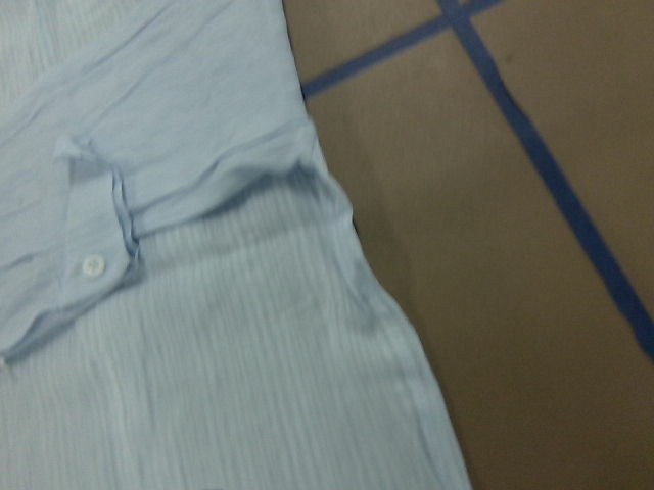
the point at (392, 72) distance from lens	25.1 centimetres.
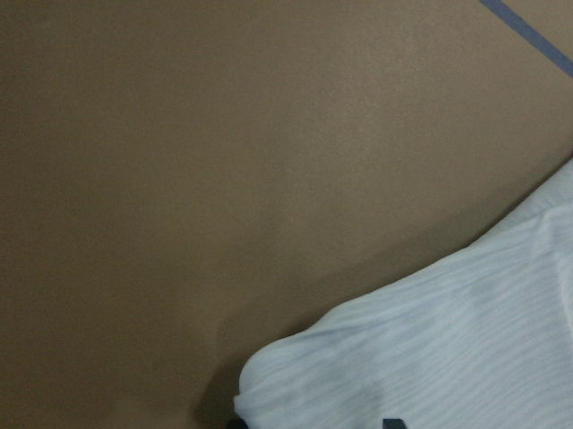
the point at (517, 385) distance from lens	19.3 centimetres.
